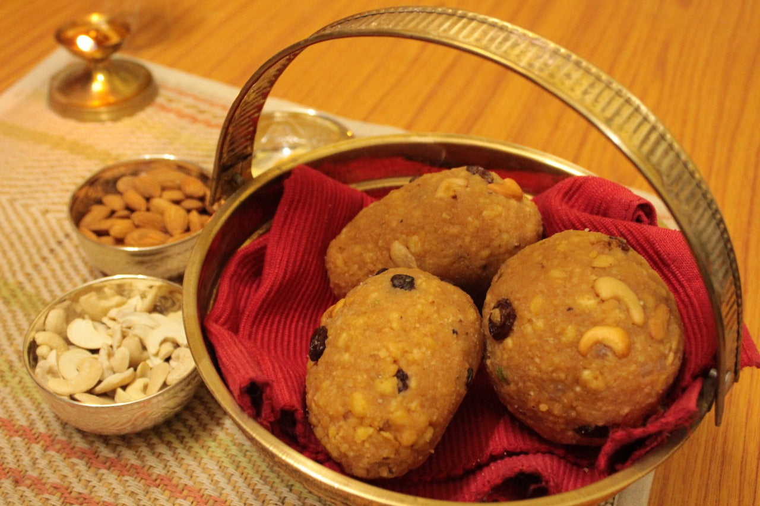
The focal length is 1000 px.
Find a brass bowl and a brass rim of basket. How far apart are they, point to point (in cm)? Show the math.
Brass bowl: at (114, 411), depth ≈ 45.1 cm
Brass rim of basket: at (270, 441), depth ≈ 39.2 cm
Gap in the image plane ≈ 7.6 cm
Depth gap = 45.1 - 39.2 = 5.9 cm
Distance = √(gap in the image plane² + depth gap²) = √(7.6² + 5.9²) = 9.6 cm
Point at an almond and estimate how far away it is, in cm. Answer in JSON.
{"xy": [145, 238], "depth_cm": 54.9}
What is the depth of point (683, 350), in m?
0.411
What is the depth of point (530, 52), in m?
0.364
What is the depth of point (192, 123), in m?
0.697
